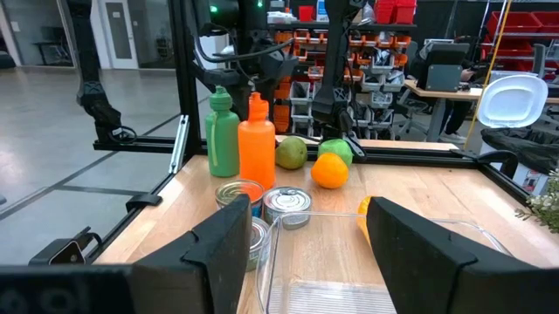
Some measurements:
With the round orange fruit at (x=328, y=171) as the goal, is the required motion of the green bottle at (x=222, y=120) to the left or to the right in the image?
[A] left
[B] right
[B]
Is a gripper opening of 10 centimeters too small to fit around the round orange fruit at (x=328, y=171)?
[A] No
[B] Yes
[A]
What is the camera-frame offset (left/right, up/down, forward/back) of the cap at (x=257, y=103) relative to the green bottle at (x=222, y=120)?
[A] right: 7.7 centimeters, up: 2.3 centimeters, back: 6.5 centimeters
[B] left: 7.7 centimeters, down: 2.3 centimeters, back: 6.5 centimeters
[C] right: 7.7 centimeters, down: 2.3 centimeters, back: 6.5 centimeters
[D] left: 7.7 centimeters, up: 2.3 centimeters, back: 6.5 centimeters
[A]
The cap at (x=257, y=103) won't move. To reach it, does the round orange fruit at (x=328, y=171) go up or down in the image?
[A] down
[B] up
[B]
